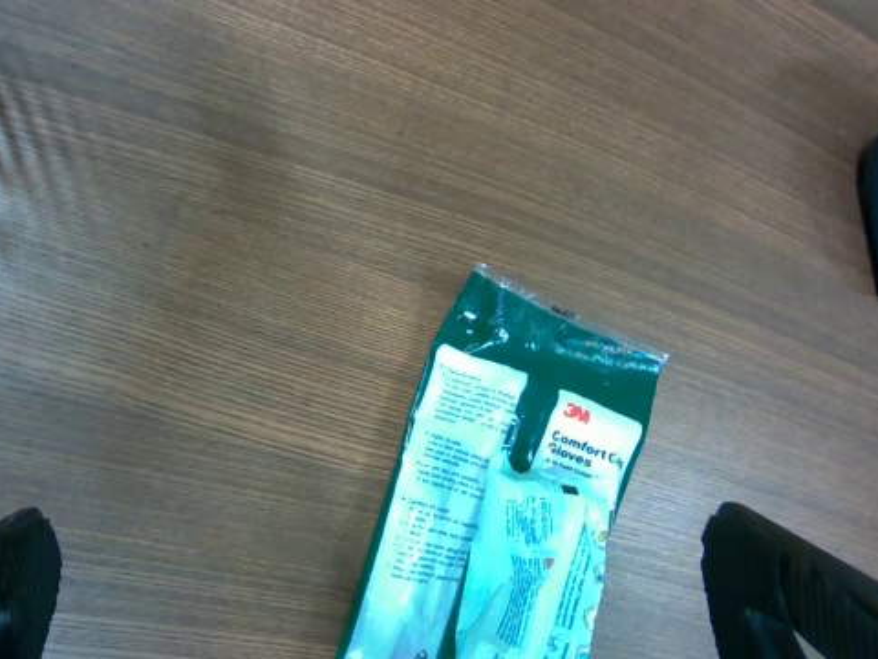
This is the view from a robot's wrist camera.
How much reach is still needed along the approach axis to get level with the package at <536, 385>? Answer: roughly 0.200m
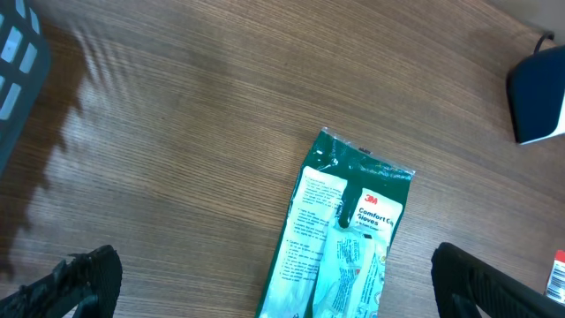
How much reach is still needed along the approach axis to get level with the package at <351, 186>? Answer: roughly 0.200m
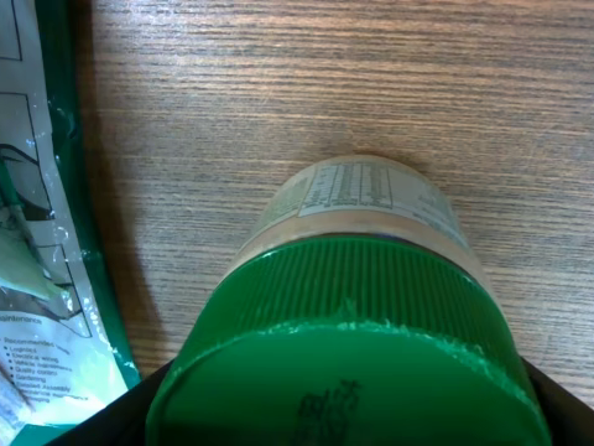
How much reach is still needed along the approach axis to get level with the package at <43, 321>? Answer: roughly 0.051m
